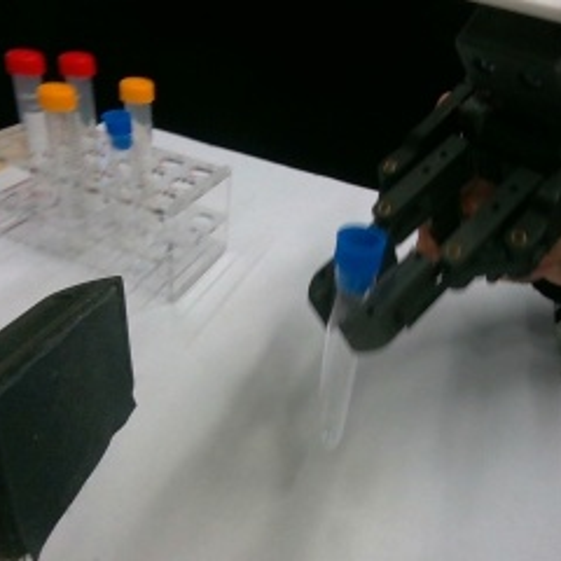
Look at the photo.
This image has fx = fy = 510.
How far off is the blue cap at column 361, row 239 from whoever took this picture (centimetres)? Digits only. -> 17.7
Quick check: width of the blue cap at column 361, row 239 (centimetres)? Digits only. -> 1.5
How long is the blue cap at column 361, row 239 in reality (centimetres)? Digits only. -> 2.3
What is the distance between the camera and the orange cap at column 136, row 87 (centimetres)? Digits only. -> 33.6
